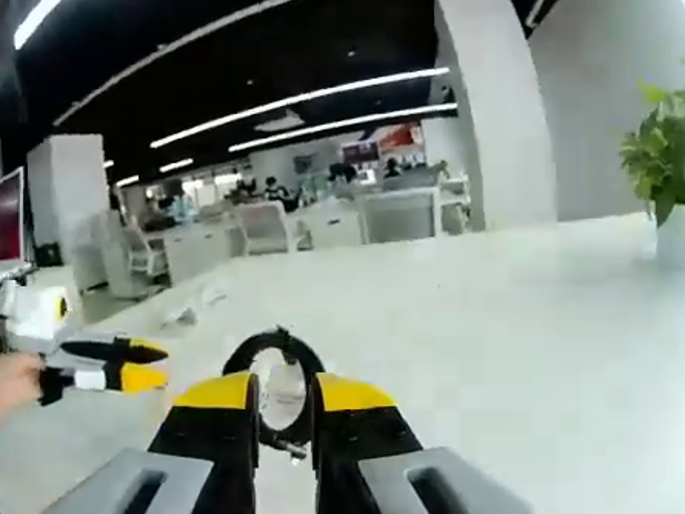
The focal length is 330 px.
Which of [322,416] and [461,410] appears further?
[461,410]

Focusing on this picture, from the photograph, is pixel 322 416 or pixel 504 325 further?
pixel 504 325

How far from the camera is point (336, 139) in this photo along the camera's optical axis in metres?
4.380

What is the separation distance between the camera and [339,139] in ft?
14.404

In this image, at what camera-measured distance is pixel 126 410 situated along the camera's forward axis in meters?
0.249

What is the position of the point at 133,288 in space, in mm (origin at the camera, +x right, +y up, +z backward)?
(-2175, -366, -2936)

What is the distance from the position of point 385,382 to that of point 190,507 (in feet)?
0.904

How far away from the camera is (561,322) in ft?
1.137

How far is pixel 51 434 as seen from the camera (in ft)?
0.579

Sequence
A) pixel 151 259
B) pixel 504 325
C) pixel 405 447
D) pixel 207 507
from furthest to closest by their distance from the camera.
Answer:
pixel 151 259
pixel 504 325
pixel 405 447
pixel 207 507

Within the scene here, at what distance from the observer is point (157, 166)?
435.7 centimetres

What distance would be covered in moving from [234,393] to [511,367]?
0.287 meters

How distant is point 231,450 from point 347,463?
0.092ft

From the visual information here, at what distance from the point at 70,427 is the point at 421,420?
0.317 m

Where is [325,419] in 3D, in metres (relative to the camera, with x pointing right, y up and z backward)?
(-0.003, -0.046, -0.086)

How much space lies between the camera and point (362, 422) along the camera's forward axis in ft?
0.279

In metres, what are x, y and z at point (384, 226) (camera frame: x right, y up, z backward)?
(0.205, 0.144, -1.595)

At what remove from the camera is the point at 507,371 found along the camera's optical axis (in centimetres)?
27.7

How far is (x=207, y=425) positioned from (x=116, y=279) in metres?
3.795

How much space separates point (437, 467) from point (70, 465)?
27.0 centimetres

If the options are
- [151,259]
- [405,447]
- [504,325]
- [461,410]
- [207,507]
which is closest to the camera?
[207,507]

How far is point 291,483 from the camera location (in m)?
0.174

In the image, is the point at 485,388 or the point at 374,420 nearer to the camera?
the point at 374,420
